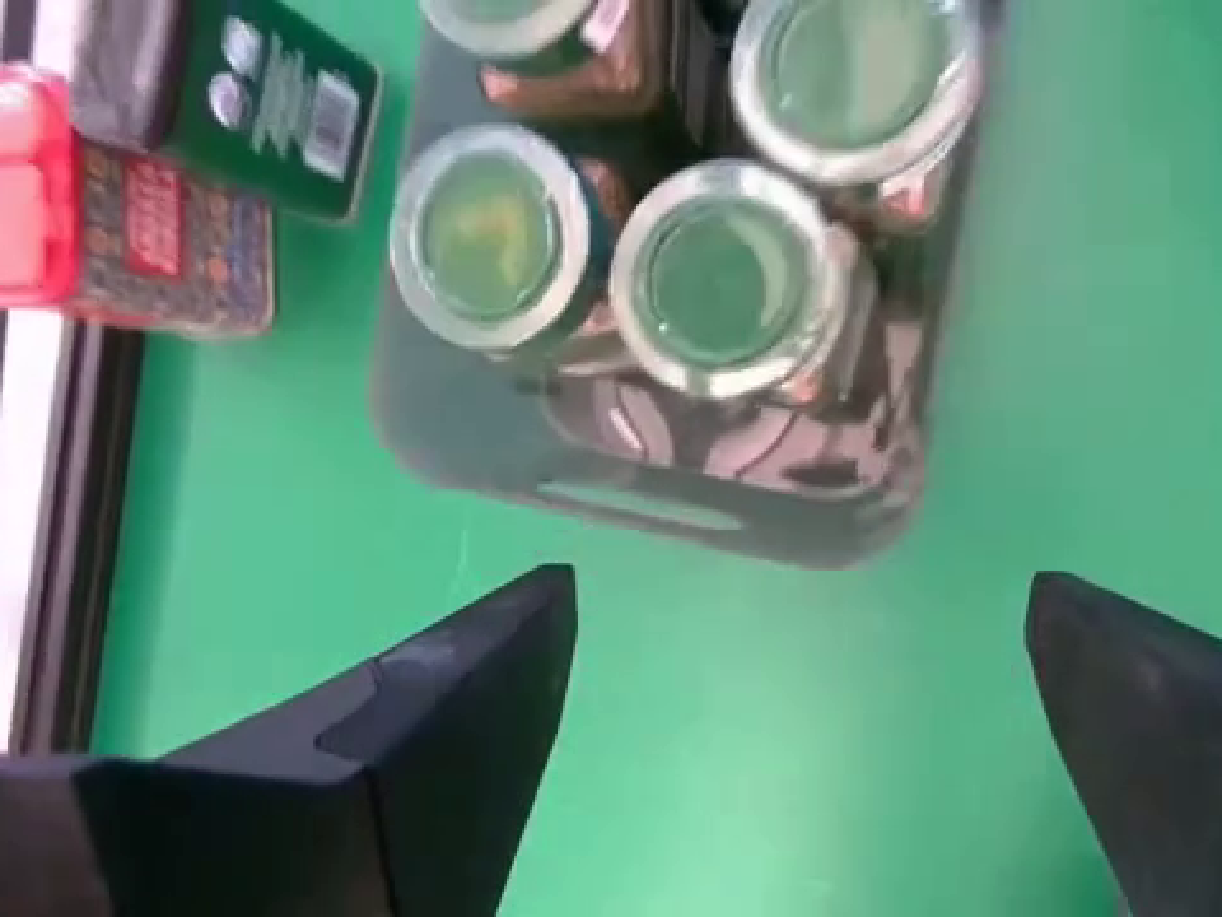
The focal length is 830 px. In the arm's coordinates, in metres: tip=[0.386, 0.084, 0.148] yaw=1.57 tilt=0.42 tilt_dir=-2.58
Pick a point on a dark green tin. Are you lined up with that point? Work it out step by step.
Dark green tin: pixel (276, 90)
Spot straight below the gripper: (856, 551)
Gap right in the image: about -0.175 m
Gap up in the image: about 0.135 m
Image right, in the arm's axes = (cos(yaw), sin(yaw)) = (cos(1.57), sin(1.57)) = (0.001, 1.000)
Image up, in the arm's axes = (-sin(yaw), cos(yaw)) = (-1.000, 0.001)
Move = gap right * image right + gap up * image up = -0.175 * (0.001, 1.000) + 0.135 * (-1.000, 0.001) = (-0.135, -0.175) m
Goal = tip + move = (0.386, 0.084) + (-0.135, -0.175) = (0.251, -0.091) m
Distance to move = sqrt((-0.135)^2 + (-0.175)^2) = 0.221 m
Lined up (within 0.02 m)? 0.221 >= 0.02, so no
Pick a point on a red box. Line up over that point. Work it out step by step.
Red box: pixel (8, 179)
Spot straight below the gripper: (856, 551)
Gap right in the image: about -0.232 m
Gap up in the image: about 0.101 m
Image right, in the arm's axes = (cos(yaw), sin(yaw)) = (cos(1.57), sin(1.57)) = (0.001, 1.000)
Image up, in the arm's axes = (-sin(yaw), cos(yaw)) = (-1.000, 0.001)
Move = gap right * image right + gap up * image up = -0.232 * (0.001, 1.000) + 0.101 * (-1.000, 0.001) = (-0.101, -0.232) m
Goal = tip + move = (0.386, 0.084) + (-0.101, -0.232) = (0.285, -0.148) m
Distance to move = sqrt((-0.101)^2 + (-0.232)^2) = 0.253 m
Lined up to begin with (within 0.02 m)? 0.253 >= 0.02, so no
